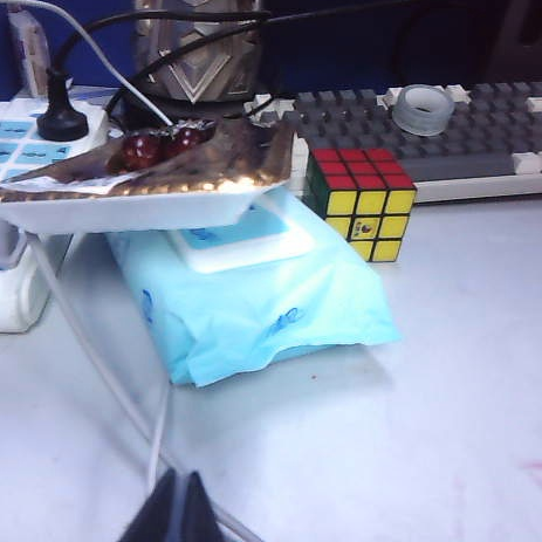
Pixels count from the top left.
> To crop this photo so the light-blue tissue pack stays in but the colour cube at (359,191) is cut off, which side should I trim from, right or left?
right
> Sweeping across the image from its right edge, which of the colour cube at (359,191) or the light-blue tissue pack would the gripper draw level with first?
the colour cube
> If this photo were flipped upside down, would the colour cube at (359,191) appear below the light-blue tissue pack?
yes
> If someone viewed this photo upside down, would the colour cube at (359,191) look lower than the light-blue tissue pack to them?
yes
